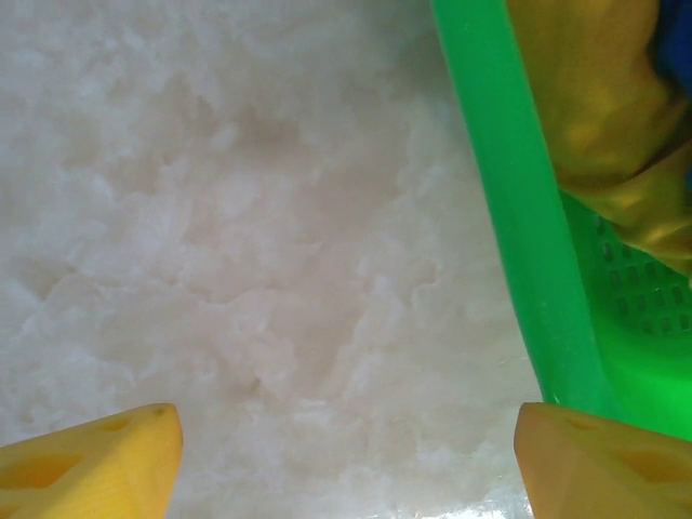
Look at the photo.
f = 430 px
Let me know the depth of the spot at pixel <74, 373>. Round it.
It's about 25 cm away.
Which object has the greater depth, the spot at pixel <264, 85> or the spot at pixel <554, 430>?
The spot at pixel <264, 85>, by depth.
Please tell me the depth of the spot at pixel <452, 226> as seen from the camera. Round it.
19 cm from the camera.
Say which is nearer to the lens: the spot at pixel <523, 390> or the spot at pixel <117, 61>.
the spot at pixel <523, 390>
